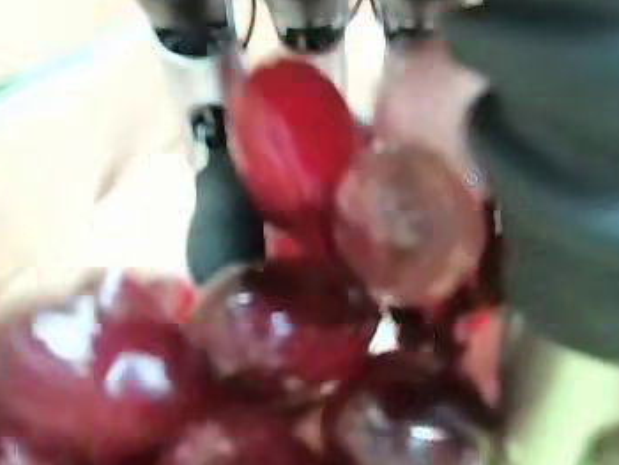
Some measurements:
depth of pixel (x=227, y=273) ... 0.088 m
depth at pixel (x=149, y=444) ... 0.085 m
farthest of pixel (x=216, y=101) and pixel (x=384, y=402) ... pixel (x=216, y=101)
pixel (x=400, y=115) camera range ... 0.085 m
